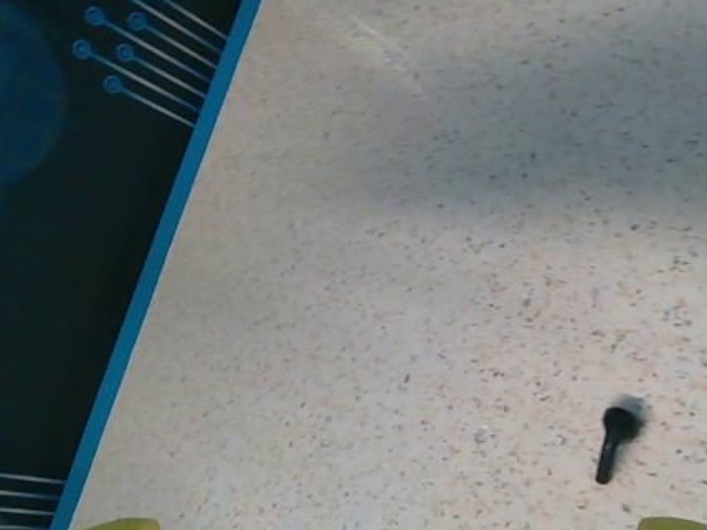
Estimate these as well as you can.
How far from pixel [377, 522] is pixel [342, 28], in m? Answer in a sentence.
The direct distance between pixel [342, 28] and pixel [377, 522] works out to 0.404 m.
How far from pixel [71, 382] is pixel [357, 0], in m? Answer in a sentence.
The direct distance between pixel [357, 0] and pixel [71, 382] works out to 0.497 m.
How far from pixel [656, 189] is pixel [180, 464], in m? Answer in a sentence.
The direct distance between pixel [180, 464] and pixel [656, 189] works out to 0.416 m.
For this image, determine the depth of pixel [71, 382]. (Unit: m) Answer in a sentence.
The distance from the camera to pixel [71, 382] is 0.718 m.
Less than 0.42 m from the camera: is that where pixel [357, 0] is? Return a boolean.
False
Which is nearest the camera out of pixel [342, 28] and pixel [507, 231]? Answer in a sentence.
Of the two, pixel [342, 28] and pixel [507, 231], the one nearest the camera is pixel [507, 231].
Give the depth of pixel [180, 464] relative to the camera. (Unit: m) Answer in a sentence.
Pixel [180, 464] sits 0.526 m from the camera.
